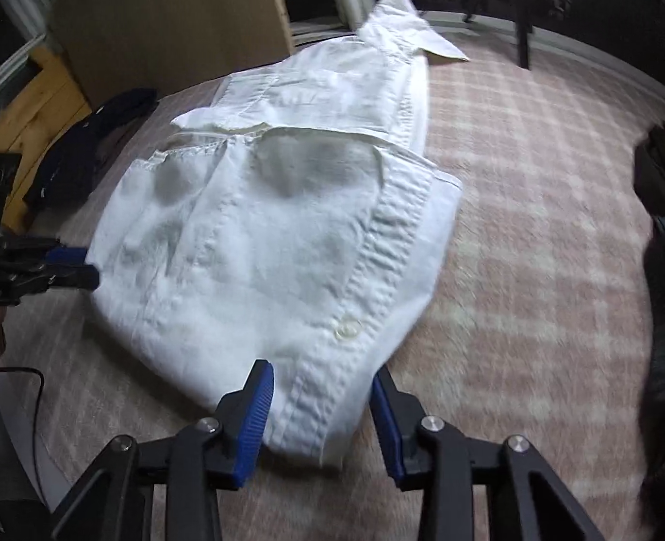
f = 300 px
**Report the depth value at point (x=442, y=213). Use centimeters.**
I'd say 15.0 centimeters.

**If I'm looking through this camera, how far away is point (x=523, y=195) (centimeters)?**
Looks like 16.8 centimeters.

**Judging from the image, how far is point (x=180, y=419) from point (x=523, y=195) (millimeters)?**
approx 262 millimeters

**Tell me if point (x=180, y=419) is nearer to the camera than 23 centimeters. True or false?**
true

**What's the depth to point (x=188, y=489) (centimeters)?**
It's roughly 4.8 centimeters from the lens.

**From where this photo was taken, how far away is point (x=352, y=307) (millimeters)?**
Roughly 136 millimeters from the viewpoint.

